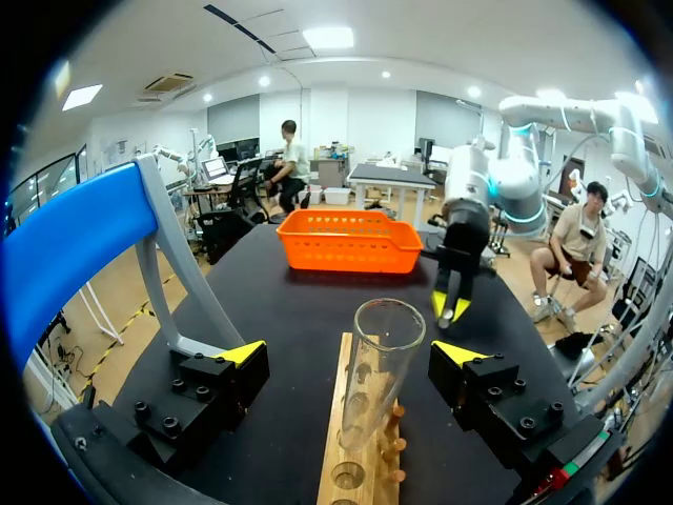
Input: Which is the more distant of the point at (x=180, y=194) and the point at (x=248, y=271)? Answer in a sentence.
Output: The point at (x=180, y=194) sits farther back.
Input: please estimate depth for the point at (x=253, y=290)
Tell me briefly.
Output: Approximately 0.40 m.
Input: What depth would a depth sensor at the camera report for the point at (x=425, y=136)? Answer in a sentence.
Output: I'd say 4.42 m.
